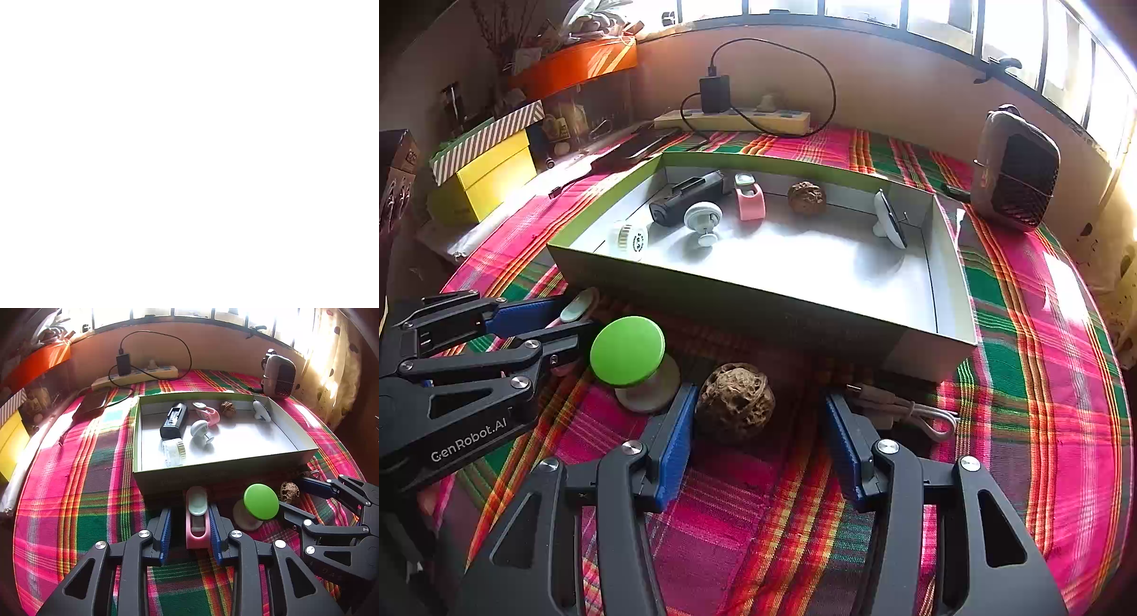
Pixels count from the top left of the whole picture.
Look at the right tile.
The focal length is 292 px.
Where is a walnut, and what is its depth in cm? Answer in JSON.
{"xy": [735, 402], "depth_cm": 10.2}
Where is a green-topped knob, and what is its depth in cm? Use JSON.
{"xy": [628, 350], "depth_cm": 10.8}
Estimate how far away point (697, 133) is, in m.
0.39
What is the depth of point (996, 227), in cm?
23.2
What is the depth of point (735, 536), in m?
0.09
